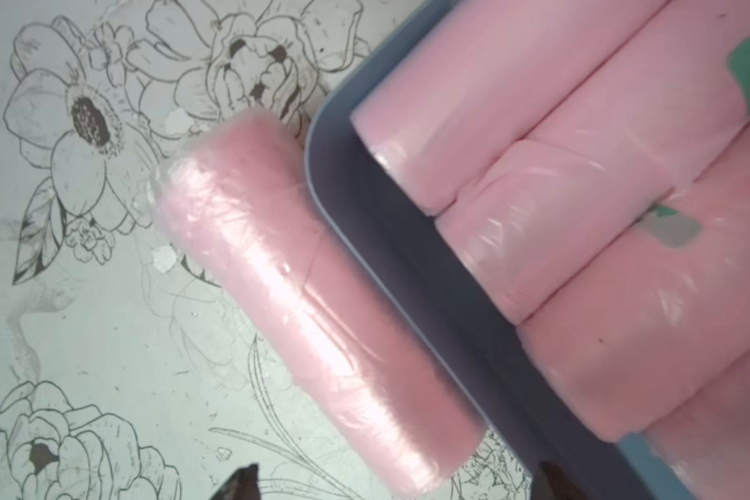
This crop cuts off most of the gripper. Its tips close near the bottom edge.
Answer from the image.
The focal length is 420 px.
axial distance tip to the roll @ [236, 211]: 6.4 cm
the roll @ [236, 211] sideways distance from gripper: left: 5.4 cm
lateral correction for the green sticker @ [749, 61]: right
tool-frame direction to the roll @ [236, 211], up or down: up
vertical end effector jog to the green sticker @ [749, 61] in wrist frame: up: 8.1 cm
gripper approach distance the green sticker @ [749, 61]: 6.7 cm
